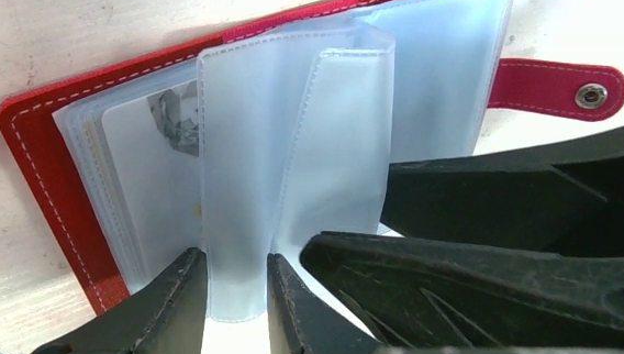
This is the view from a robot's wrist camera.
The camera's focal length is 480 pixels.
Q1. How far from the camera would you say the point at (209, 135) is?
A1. 12.7 centimetres.

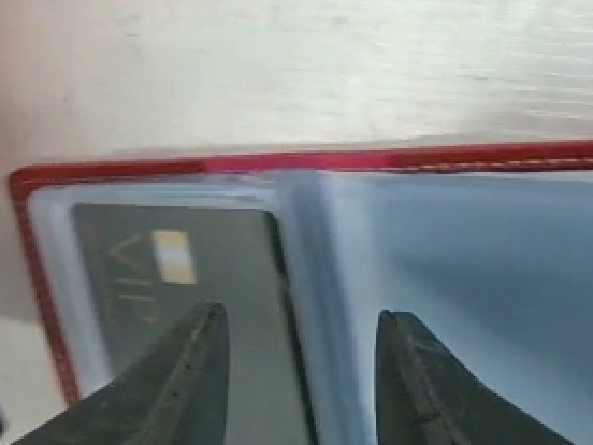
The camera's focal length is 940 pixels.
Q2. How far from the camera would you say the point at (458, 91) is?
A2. 15.5 centimetres.

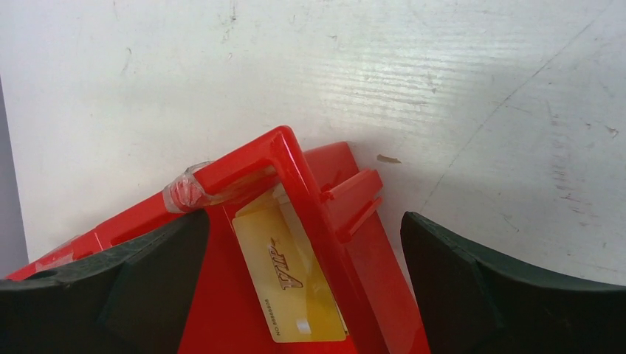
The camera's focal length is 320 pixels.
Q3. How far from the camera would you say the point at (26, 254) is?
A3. 37.5 centimetres.

